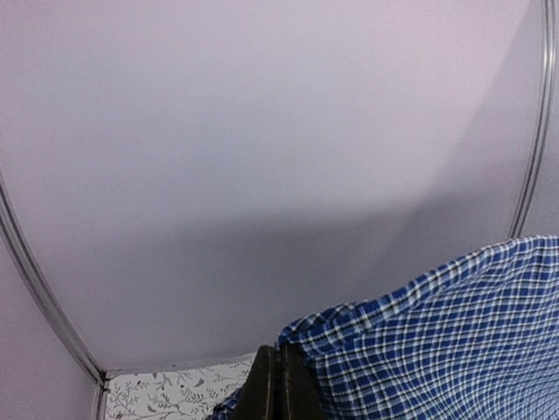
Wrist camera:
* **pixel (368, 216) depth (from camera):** 54 cm
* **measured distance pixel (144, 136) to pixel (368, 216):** 40 cm
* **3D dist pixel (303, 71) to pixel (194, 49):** 16 cm
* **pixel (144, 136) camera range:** 39 cm
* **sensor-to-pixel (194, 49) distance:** 36 cm
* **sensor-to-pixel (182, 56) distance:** 36 cm
